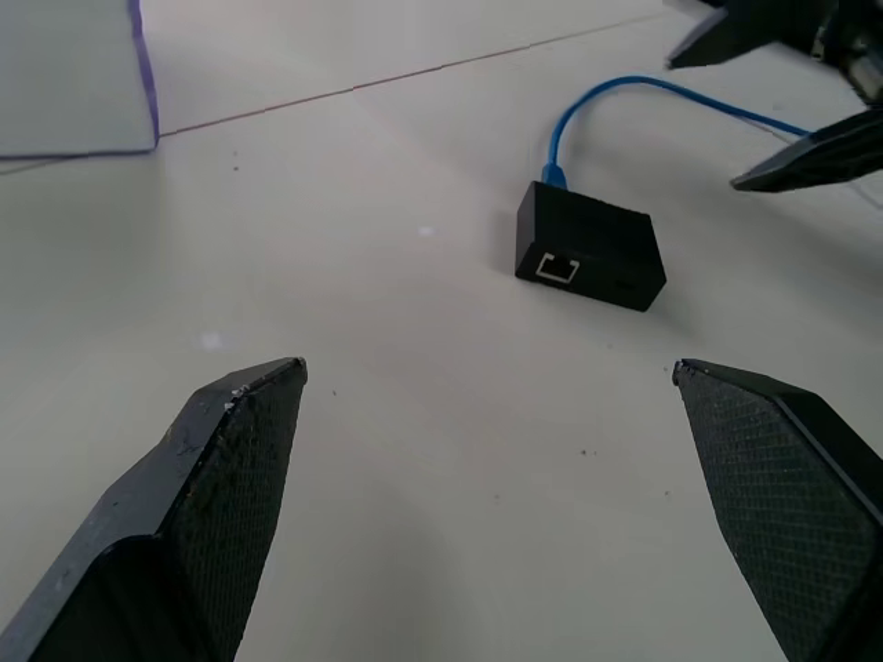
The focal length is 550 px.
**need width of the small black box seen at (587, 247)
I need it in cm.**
5.7 cm

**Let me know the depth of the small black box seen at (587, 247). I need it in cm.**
20.3 cm

